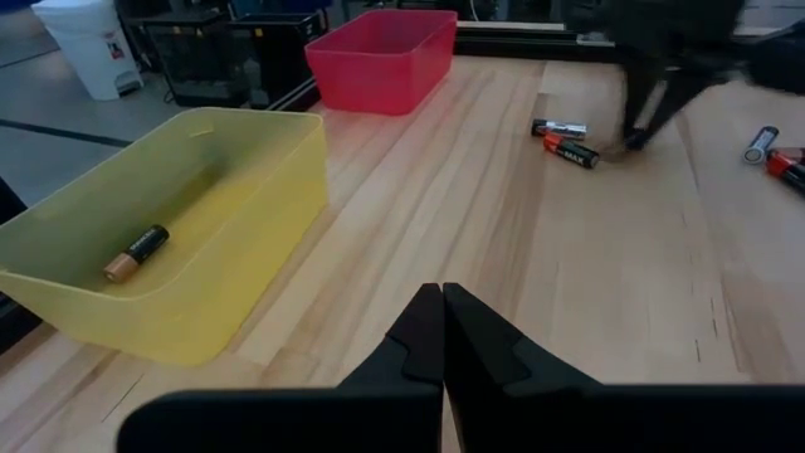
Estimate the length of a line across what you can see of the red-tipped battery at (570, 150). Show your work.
Physical size: about 5.1 cm
Endpoints: (543, 139), (596, 162)
Size in the image = sqrt((596 - 543)^2 + (162 - 139)^2) = 58 px
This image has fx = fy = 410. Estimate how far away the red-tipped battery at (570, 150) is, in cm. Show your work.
Depth = focal length * physical size / size in the image = 410 * 5.1 / 58 = 36.1 cm
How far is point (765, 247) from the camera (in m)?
0.260
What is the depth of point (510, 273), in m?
0.257
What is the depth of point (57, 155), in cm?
224.9
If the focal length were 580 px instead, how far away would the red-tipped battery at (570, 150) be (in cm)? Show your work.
Depth = focal length * physical size / size in the image = 580 * 5.1 / 58 = 51.0 cm
